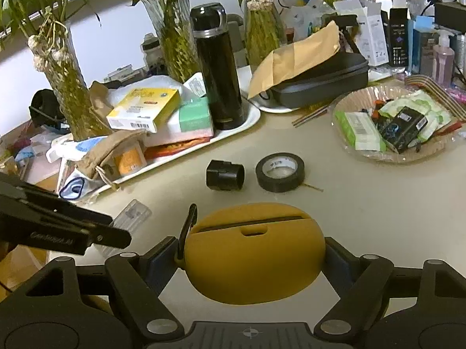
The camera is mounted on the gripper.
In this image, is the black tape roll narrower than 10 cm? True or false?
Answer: True.
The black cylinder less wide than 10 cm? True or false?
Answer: True.
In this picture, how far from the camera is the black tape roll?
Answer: Approximately 44.7 cm.
